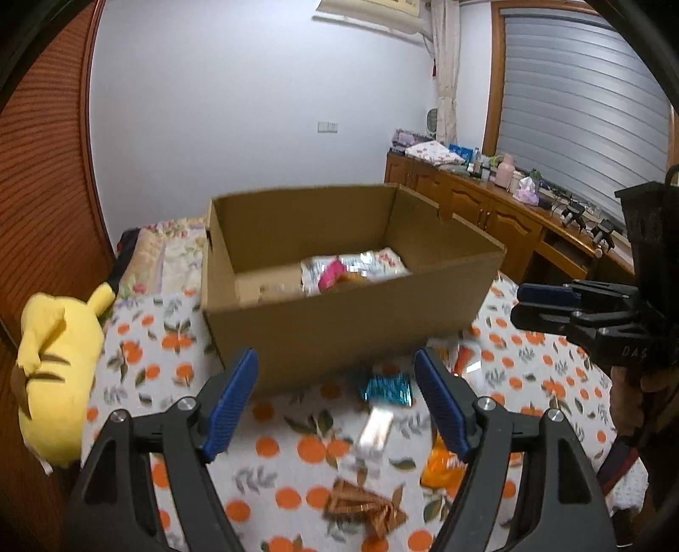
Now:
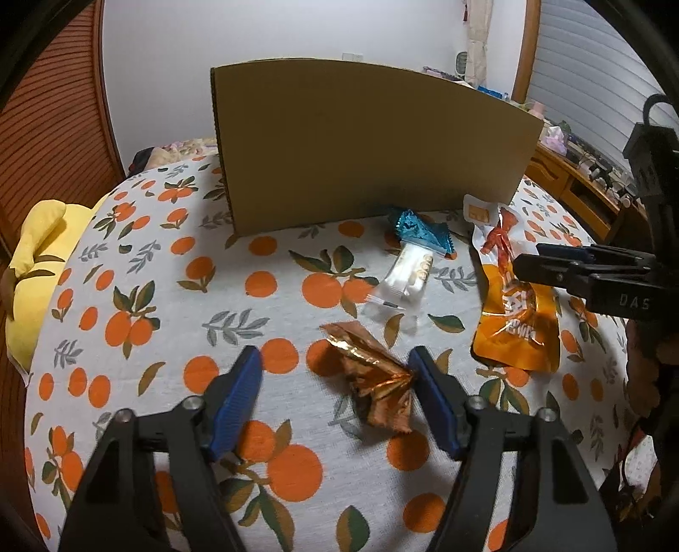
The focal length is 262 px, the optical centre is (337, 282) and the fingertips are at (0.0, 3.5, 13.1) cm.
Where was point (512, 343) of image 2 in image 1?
[452, 473]
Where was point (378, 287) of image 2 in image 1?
[352, 446]
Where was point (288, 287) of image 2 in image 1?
[287, 449]
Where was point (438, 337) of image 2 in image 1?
[395, 476]
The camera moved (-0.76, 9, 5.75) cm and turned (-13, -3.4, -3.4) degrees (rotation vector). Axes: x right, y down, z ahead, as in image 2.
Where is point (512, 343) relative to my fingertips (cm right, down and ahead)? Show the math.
In image 1: (452, 473)
Lens distortion: large, but it mostly cancels out here
Without the rotation = (452, 473) rotated by (13, 3.4, 3.4) degrees = (446, 403)
Parallax in x = 446 - 512 = -66 px
Pixels from centre = 446 - 337 = 109 px
Depth = (focal length · move right - pixels from centre · move ahead) / parallax = (262 · (-0.76) - 109 · 5.75) / (-66) = (-199.12 - 626.75) / (-66) = -825.87 / (-66) = 12.5 cm
Right of the camera ≈ 10.2 cm
Down from the camera ≈ 3.6 cm
Offset = (right, down, depth) - fingertips = (10.2, 3.6, 12.5) - (0.0, 3.5, 13.1) = (10.2, 0.1, -0.6) cm
Between the fingers? no
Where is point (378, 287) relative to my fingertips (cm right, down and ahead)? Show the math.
In image 1: (352, 446)
Lens distortion: too large to triangulate
Estimated depth ≈ 15.1 cm
Right of the camera = (x - centre x) · depth / focal length = (378 - 337) · 15.1 / 262 = 2.4 cm
Down from the camera = (y - centre y) · depth / focal length = (287 - 282) · 15.1 / 262 = 0.3 cm
Offset = (right, down, depth) - fingertips = (2.4, 0.3, 15.1) - (0.0, 3.5, 13.1) = (2.4, -3.2, 2.0) cm
Between the fingers? no
